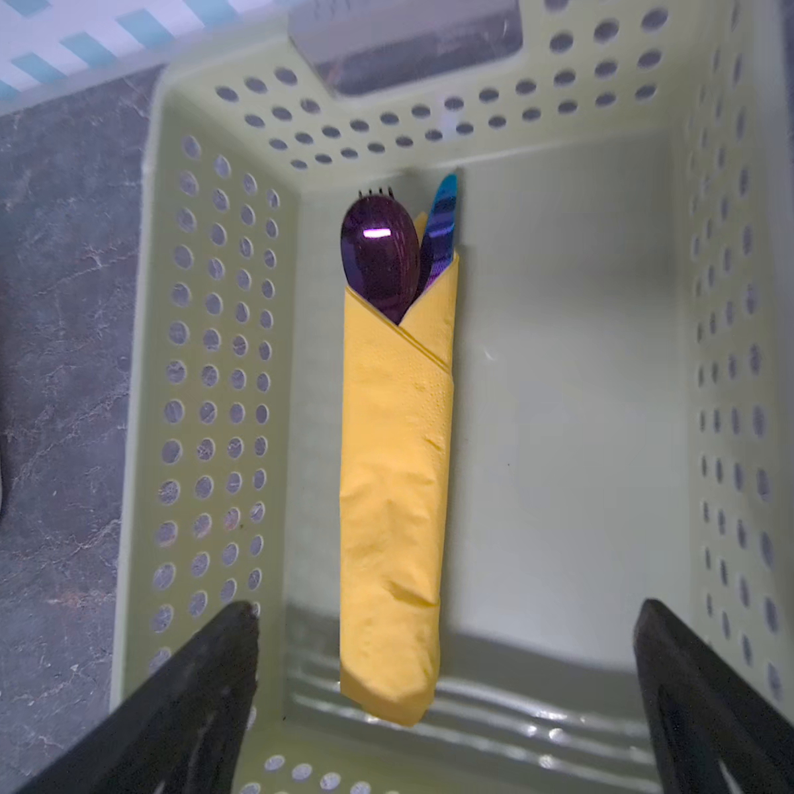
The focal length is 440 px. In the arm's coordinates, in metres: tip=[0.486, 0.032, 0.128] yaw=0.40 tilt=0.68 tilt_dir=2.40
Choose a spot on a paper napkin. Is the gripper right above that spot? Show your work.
Paper napkin: at (395, 467)
Going straight down, the gripper lands at: (518, 536)
Offset right in the picture ~ -0.052 m
Offset up in the picture ~ 0.029 m
Picture right, in the arm's axes = (cos(yaw), sin(yaw)) = (cos(0.40), sin(0.40)) = (0.921, 0.389)
Picture up, in the arm's axes = (-sin(yaw), cos(yaw)) = (-0.389, 0.921)
Move = offset right * picture right + offset up * picture up = -0.052 * (0.921, 0.389) + 0.029 * (-0.389, 0.921) = (-0.059, 0.006) m
Target = tip + move = (0.486, 0.032) + (-0.059, 0.006) = (0.427, 0.038) m
Distance to move = sqrt((-0.059)**2 + 0.006**2) = 0.059 m
Lined up (within 0.02 m)? 0.059 >= 0.02, so no
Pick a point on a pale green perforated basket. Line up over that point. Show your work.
Pale green perforated basket: at (220, 384)
Going straight down, the gripper lands at: (518, 536)
Offset right in the picture ~ -0.125 m
Offset up in the picture ~ 0.063 m
Picture right, in the arm's axes = (cos(yaw), sin(yaw)) = (cos(0.40), sin(0.40)) = (0.921, 0.389)
Picture up, in the arm's axes = (-sin(yaw), cos(yaw)) = (-0.389, 0.921)
Move = offset right * picture right + offset up * picture up = -0.125 * (0.921, 0.389) + 0.063 * (-0.389, 0.921) = (-0.140, 0.009) m
Target = tip + move = (0.486, 0.032) + (-0.140, 0.009) = (0.346, 0.041) m
Distance to move = sqrt((-0.140)**2 + 0.009**2) = 0.140 m
Lined up before the move (within 0.02 m)? 0.140 >= 0.02, so no
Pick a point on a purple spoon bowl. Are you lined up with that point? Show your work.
Purple spoon bowl: at (378, 259)
Going straight down, the gripper lands at: (518, 536)
Offset right in the picture ~ -0.056 m
Offset up in the picture ~ 0.117 m
Picture right, in the arm's axes = (cos(yaw), sin(yaw)) = (cos(0.40), sin(0.40)) = (0.921, 0.389)
Picture up, in the arm's axes = (-sin(yaw), cos(yaw)) = (-0.389, 0.921)
Move = offset right * picture right + offset up * picture up = -0.056 * (0.921, 0.389) + 0.117 * (-0.389, 0.921) = (-0.097, 0.086) m
Target = tip + move = (0.486, 0.032) + (-0.097, 0.086) = (0.389, 0.118) m
Distance to move = sqrt((-0.097)**2 + 0.086**2) = 0.130 m
Lined up (within 0.02 m)? 0.130 >= 0.02, so no
